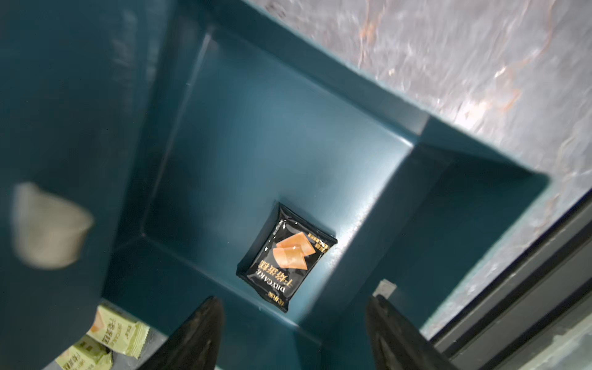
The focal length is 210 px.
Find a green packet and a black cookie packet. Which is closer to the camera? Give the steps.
Green packet: pixel (120, 333), depth ≈ 21.0 cm
Black cookie packet: pixel (293, 249), depth ≈ 15.9 cm
Comparison: 15.9 < 21.0
Closer to the camera: black cookie packet
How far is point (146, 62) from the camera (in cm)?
8.1
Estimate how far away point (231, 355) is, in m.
0.147
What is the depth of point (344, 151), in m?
0.155
